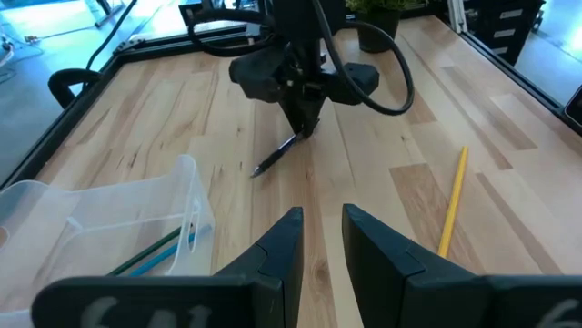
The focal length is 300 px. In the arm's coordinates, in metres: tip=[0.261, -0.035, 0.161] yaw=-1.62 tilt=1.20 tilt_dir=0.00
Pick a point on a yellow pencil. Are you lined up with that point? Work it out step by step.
Yellow pencil: pixel (453, 204)
Where the gripper would land, going straight down: below the picture
Offset right in the picture ≈ 0.137 m
Offset up in the picture ≈ 0.131 m
Picture right, in the arm's axes = (cos(yaw), sin(yaw)) = (cos(-1.62), sin(-1.62)) = (-0.049, -0.999)
Picture up, in the arm's axes = (-sin(yaw), cos(yaw)) = (0.999, -0.049)
Move = offset right × picture right + offset up × picture up = 0.137 × (-0.049, -0.999) + 0.131 × (0.999, -0.049) = (0.124, -0.143) m
New position = tip + move = (0.261, -0.035) + (0.124, -0.143) = (0.385, -0.178) m
Distance to move = √(0.124² + (-0.143)²) = 0.189 m
Lined up (within 0.02 m)? 0.189 ≥ 0.02, so no
